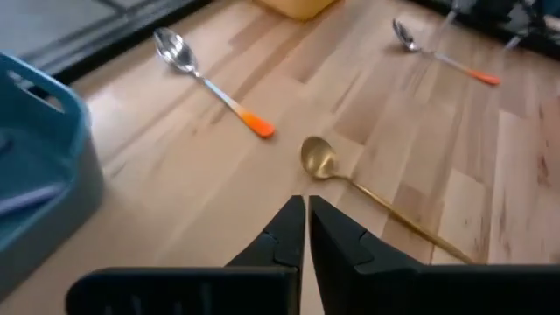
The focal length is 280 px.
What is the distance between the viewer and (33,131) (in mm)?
220

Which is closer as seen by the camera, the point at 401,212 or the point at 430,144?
the point at 401,212

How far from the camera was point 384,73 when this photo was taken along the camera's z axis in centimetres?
36.6

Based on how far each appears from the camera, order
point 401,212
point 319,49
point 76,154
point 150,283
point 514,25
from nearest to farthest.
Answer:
point 150,283, point 76,154, point 401,212, point 319,49, point 514,25

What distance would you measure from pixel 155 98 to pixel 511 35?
54.8cm

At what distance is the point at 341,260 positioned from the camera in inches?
2.60

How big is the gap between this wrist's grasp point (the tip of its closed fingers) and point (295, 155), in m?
0.16

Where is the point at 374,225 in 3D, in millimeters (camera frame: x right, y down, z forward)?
(78, 55, 238)

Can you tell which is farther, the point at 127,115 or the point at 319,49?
the point at 319,49

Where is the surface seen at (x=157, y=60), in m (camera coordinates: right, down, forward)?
(-0.139, -0.110, 0.313)

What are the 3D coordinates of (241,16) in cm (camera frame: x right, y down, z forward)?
(-5.7, -20.0, 39.2)

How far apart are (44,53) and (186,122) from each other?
15.7 centimetres

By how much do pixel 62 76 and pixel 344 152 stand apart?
0.28m

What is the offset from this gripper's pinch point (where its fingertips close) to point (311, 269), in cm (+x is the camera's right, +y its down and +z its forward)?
(1.1, 6.2, 9.9)

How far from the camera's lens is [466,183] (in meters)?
0.28

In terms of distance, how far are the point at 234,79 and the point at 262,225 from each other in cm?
17.3

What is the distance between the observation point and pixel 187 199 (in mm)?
225

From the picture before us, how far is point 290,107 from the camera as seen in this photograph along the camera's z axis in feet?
0.99

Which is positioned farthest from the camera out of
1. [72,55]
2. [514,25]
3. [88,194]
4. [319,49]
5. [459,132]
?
[514,25]

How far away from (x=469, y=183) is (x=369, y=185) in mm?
108

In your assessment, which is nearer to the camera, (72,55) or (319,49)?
(72,55)

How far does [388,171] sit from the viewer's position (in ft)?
0.90

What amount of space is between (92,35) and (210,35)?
0.13m

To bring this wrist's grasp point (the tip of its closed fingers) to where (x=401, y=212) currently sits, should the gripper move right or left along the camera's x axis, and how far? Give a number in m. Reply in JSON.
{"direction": "right", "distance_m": 0.095}

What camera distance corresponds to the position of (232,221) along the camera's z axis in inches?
8.68

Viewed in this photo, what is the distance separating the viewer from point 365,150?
11.20 inches

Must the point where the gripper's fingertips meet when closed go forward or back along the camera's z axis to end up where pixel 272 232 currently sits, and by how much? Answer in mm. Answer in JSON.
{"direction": "back", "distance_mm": 36}
